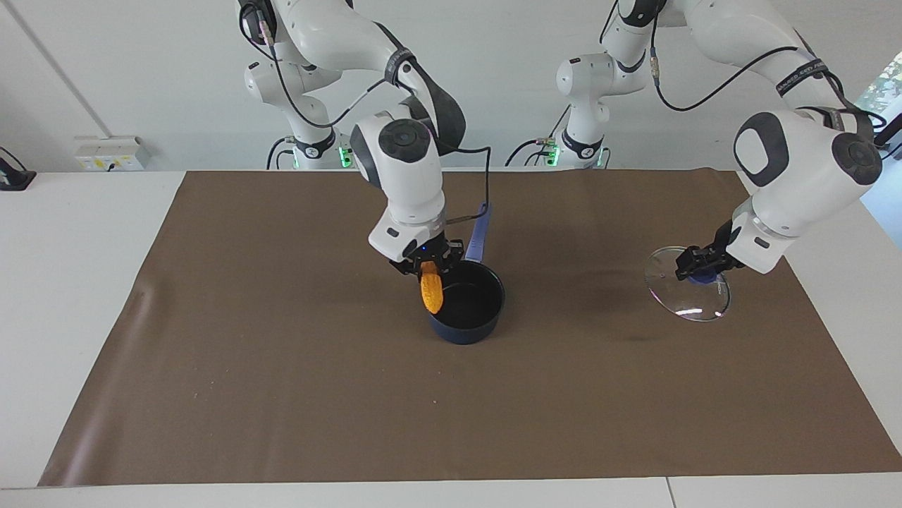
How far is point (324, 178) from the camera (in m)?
1.218
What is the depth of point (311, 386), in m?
0.876
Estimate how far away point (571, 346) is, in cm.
93.8
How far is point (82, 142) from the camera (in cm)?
184.1
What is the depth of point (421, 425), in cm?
83.4
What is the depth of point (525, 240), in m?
1.102
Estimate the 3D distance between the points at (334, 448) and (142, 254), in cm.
68.9
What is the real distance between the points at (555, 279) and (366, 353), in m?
0.472
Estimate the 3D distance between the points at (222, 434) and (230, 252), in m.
0.440
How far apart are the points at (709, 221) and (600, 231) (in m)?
0.306
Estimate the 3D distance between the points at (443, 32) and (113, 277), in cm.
126.6
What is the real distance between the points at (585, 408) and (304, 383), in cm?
56.7
